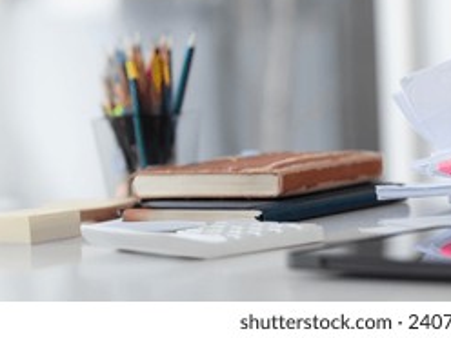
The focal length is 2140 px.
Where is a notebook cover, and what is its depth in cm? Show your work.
Pixel: (279, 204)
Edge pixels: (133, 209), (395, 200)
Size in the image = √((395 - 133)² + (209 - 200)²) = 262 px
Actual size ≈ 19.4 cm
Depth = focal length · actual size / size in the image = 2140 · 19.4 / 262 = 158.5 cm
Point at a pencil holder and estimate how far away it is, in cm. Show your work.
Pixel: (155, 144)
Edge pixels: (99, 153), (199, 129)
Size in the image = √((199 - 99)² + (153 - 129)²) = 103 px
Actual size ≈ 8.7 cm
Depth = focal length · actual size / size in the image = 2140 · 8.7 / 103 = 180.8 cm
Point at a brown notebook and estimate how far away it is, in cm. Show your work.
Pixel: (259, 175)
Edge pixels: (131, 186), (380, 166)
Size in the image = √((380 - 131)² + (186 - 166)²) = 250 px
Actual size ≈ 18.7 cm
Depth = focal length · actual size / size in the image = 2140 · 18.7 / 250 = 160.1 cm
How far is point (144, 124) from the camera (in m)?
1.799
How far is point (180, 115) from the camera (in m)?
1.820
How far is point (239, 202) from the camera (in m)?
1.571
